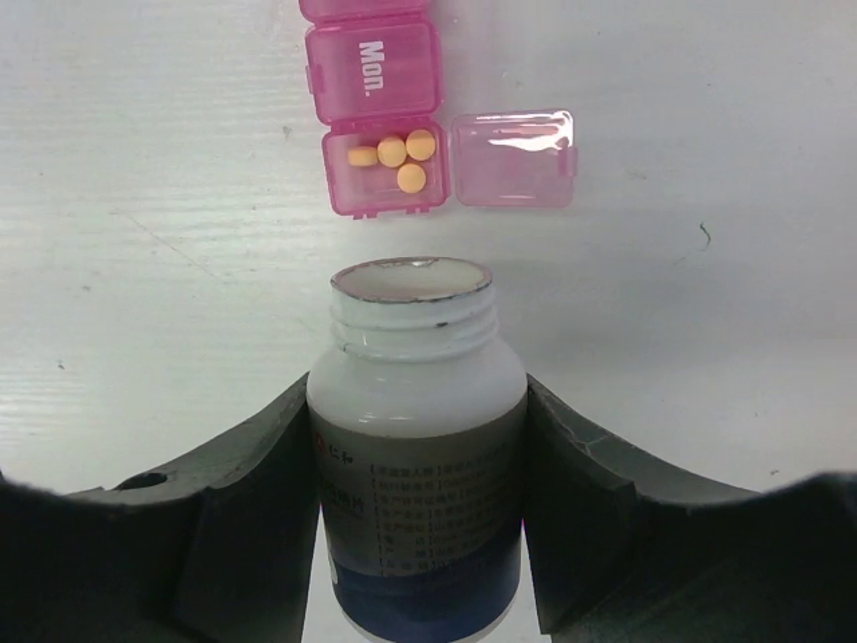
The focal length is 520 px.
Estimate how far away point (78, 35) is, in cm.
17.2
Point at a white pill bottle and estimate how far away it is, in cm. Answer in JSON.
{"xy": [418, 389], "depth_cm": 9.8}
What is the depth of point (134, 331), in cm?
21.3
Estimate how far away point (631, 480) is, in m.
0.075
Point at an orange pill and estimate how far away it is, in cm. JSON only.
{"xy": [391, 148], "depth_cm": 16.4}
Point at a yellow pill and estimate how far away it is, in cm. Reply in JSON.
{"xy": [421, 144], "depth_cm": 16.3}
